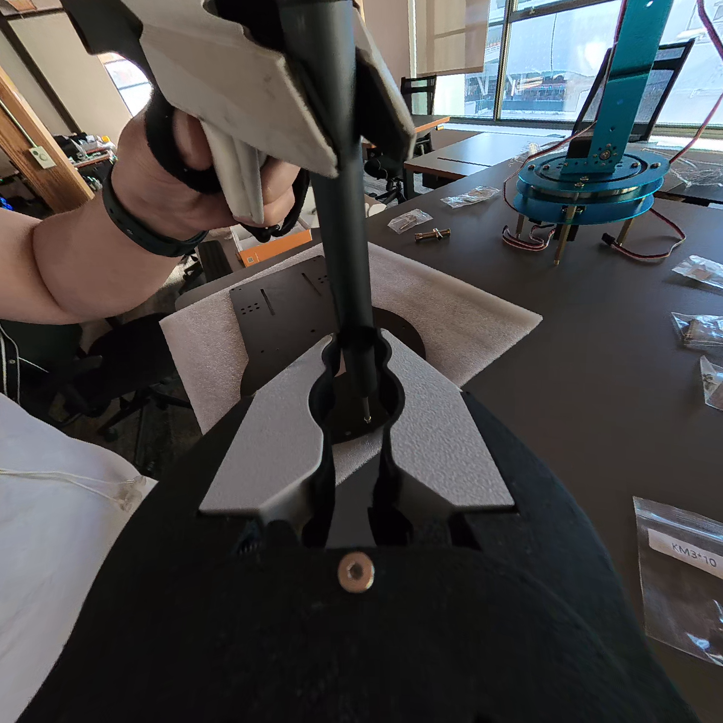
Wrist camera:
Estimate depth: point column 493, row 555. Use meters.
0.056 meters from the camera.

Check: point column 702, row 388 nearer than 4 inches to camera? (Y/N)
N

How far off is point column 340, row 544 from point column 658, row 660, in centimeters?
I get 14.1 centimeters.

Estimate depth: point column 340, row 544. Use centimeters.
Its depth is about 17.0 centimeters.

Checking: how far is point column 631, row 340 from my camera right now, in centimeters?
I'd estimate 23.5 centimeters.

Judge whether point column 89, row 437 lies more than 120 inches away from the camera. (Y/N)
N

